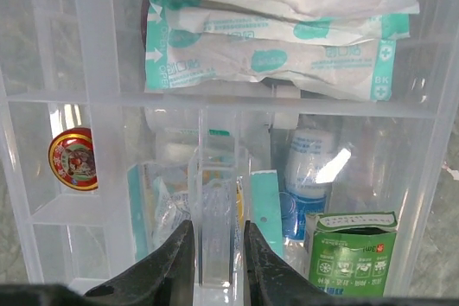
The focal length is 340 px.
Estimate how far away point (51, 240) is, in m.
0.307
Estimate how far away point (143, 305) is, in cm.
6.1
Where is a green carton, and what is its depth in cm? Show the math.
Position in the image: (349, 246)
Opposite edges: (309, 254), (392, 254)
Apparent size = 392 - 309 = 83 px
True size: about 3.3 cm
Distance from the camera = focal length * true size / apparent size = 340 * 3.3 / 83 = 13.5 cm
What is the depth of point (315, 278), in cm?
13.8
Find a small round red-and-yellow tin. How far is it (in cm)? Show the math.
Position in the image: (78, 143)
Opposite edges: (67, 129), (75, 189)
Apparent size = sqrt((75 - 67)^2 + (189 - 129)^2) = 61 px
True size: about 4.3 cm
Distance from the camera = focal length * true size / apparent size = 340 * 4.3 / 61 = 24.0 cm
